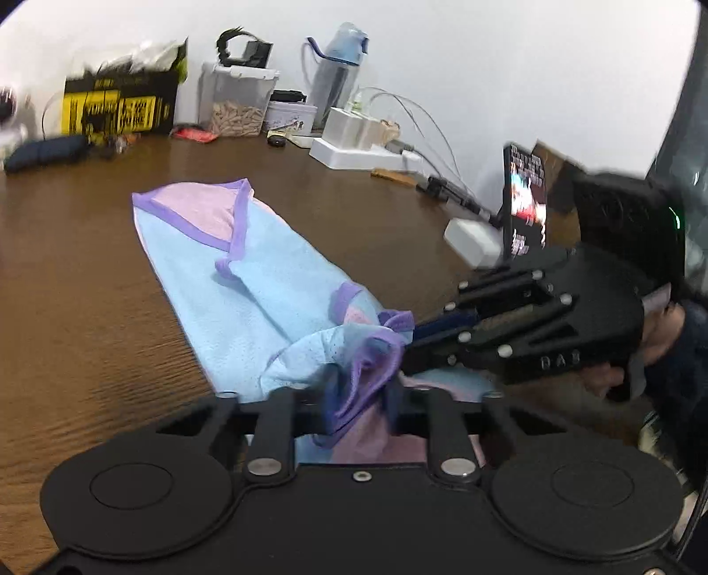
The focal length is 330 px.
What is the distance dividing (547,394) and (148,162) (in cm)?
51.4

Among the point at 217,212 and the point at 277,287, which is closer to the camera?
the point at 277,287

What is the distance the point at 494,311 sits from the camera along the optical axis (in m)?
0.217

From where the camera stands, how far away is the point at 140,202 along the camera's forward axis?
0.849 feet

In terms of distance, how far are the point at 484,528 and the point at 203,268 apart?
0.233 meters

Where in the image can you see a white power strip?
(354,151)

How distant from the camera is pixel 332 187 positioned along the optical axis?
0.424 meters

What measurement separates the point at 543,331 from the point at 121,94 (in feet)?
1.866

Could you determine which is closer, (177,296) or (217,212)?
(177,296)

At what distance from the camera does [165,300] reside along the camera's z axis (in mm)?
193

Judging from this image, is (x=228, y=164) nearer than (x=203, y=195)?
No

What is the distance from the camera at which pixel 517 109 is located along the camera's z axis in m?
0.972

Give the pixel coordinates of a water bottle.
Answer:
(336,71)

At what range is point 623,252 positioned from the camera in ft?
0.489

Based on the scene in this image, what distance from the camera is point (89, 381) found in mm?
129

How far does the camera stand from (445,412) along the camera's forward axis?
3.38 inches

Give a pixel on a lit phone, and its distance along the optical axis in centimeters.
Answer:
(527, 204), 36.3 centimeters

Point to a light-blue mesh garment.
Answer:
(248, 283)

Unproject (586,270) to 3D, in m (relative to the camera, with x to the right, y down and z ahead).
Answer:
(0.143, -0.013, 0.175)

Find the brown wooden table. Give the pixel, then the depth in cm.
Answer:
(89, 310), 16.1 cm

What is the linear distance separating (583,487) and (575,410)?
0.250m

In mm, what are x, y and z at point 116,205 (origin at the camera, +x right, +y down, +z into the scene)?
(-241, -84, 250)
